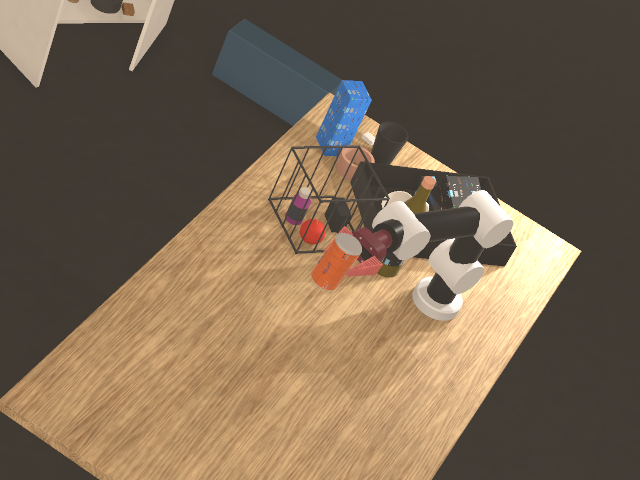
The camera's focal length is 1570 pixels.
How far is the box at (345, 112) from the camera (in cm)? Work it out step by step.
Physical size ≈ 18.5 cm
Edges: (331, 145), (360, 81)
Size in pixels = sqrt((360 - 331)^2 + (145 - 81)^2) = 70 px
Depth = focal length * physical size / size in pixels = 1570 * 18.5 / 70 = 414.9 cm
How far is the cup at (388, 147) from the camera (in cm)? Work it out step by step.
Physical size ≈ 11.2 cm
Edges: (383, 163), (396, 124)
Size in pixels = sqrt((396 - 383)^2 + (163 - 124)^2) = 41 px
Depth = focal length * physical size / size in pixels = 1570 * 11.2 / 41 = 428.9 cm
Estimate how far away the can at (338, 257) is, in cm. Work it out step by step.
Physical size ≈ 13.5 cm
Edges: (318, 286), (353, 236)
Size in pixels = sqrt((353 - 318)^2 + (286 - 236)^2) = 61 px
Depth = focal length * physical size / size in pixels = 1570 * 13.5 / 61 = 347.5 cm
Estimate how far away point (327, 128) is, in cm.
415.2
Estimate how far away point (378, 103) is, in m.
6.080
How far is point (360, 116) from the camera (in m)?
4.099
